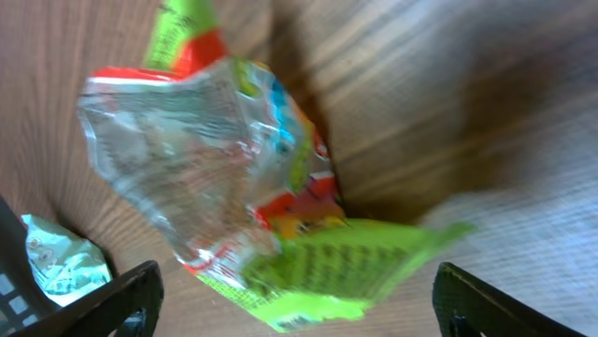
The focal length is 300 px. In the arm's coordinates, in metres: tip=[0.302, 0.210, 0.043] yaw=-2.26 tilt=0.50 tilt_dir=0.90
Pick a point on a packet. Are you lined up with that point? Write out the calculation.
Packet: at (206, 145)
Spot straight below the gripper: (295, 278)
Gap right in the image: about -0.033 m
Gap up in the image: about 0.038 m
Image right, in the arm's axes = (cos(yaw), sin(yaw)) = (cos(-2.26), sin(-2.26)) = (-0.636, -0.772)
Image up, in the arm's axes = (-sin(yaw), cos(yaw)) = (0.772, -0.636)
Move = gap right * image right + gap up * image up = -0.033 * (-0.636, -0.772) + 0.038 * (0.772, -0.636) = (0.050, 0.001) m
Target = tip + move = (0.302, 0.210) + (0.050, 0.001) = (0.352, 0.211) m
Length of the move = sqrt(0.050^2 + 0.001^2) = 0.050 m
Lined up (within 0.02 m)? 0.050 >= 0.02, so no
